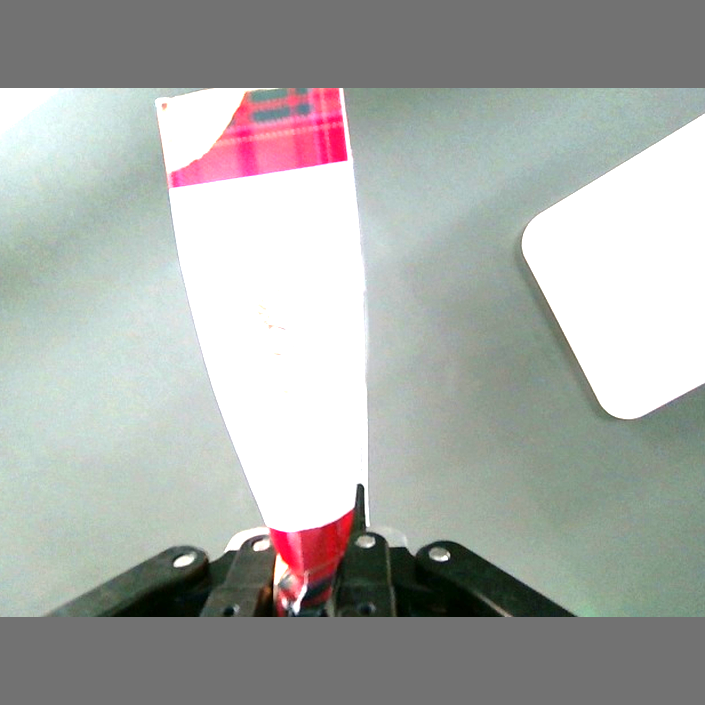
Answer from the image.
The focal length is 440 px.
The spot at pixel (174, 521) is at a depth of 0.55m.
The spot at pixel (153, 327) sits 0.50m from the camera.
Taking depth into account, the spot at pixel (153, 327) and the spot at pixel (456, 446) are 0.38m apart.
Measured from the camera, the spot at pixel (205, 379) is 0.52m away.
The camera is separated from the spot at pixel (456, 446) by 0.52m.
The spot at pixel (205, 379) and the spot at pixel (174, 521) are 0.19m apart.
